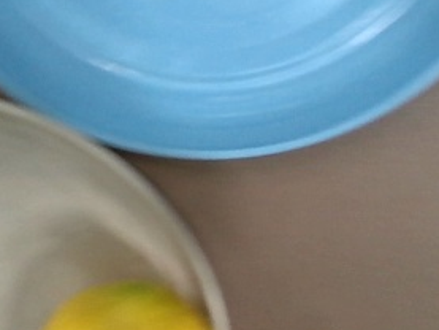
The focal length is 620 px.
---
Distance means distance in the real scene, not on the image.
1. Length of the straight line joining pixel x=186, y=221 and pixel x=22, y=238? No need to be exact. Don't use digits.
Six centimetres.
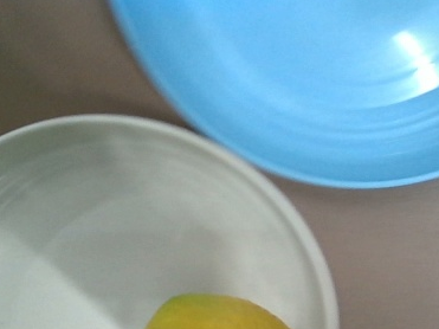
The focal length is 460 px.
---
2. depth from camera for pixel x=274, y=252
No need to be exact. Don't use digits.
Twenty-one centimetres.
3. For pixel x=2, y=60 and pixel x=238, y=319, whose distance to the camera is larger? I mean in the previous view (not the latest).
Pixel x=238, y=319.
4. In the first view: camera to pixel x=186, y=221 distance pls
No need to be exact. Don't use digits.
Twenty-one centimetres.
